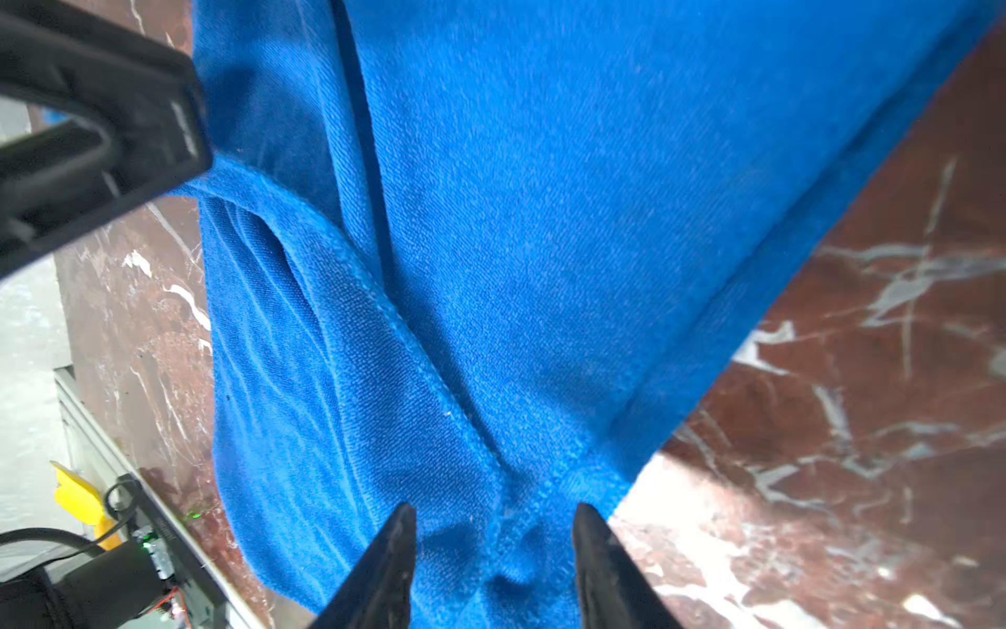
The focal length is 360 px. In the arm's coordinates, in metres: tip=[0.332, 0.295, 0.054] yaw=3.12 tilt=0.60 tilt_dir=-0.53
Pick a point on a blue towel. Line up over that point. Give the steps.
Blue towel: at (518, 199)
Where the gripper would land: (531, 460)
Error right in the picture ~ -0.007 m
Error up in the picture ~ 0.080 m
Picture right, in the arm's axes = (cos(yaw), sin(yaw)) = (cos(3.12), sin(3.12)) = (-1.000, 0.022)
Picture up, in the arm's axes = (-sin(yaw), cos(yaw)) = (-0.022, -1.000)
Move = error right * picture right + error up * picture up = -0.007 * (-1.000, 0.022) + 0.080 * (-0.022, -1.000) = (0.005, -0.080) m
New position = tip + move = (0.332, 0.295) + (0.005, -0.080) = (0.337, 0.215) m
Distance to move = sqrt(0.005**2 + (-0.080)**2) = 0.080 m
Lined up to begin with (within 0.02 m)? 0.080 >= 0.02, so no
